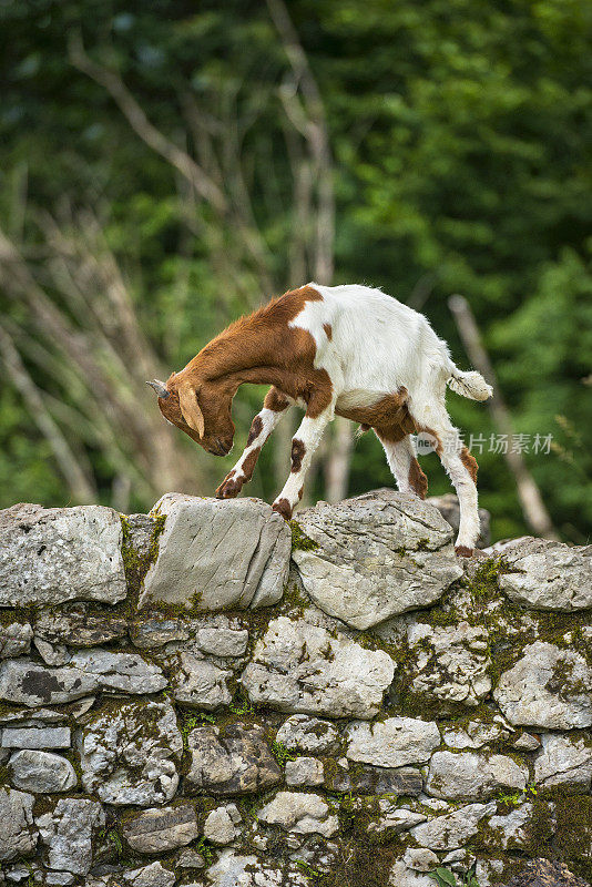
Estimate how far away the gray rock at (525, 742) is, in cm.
818.7
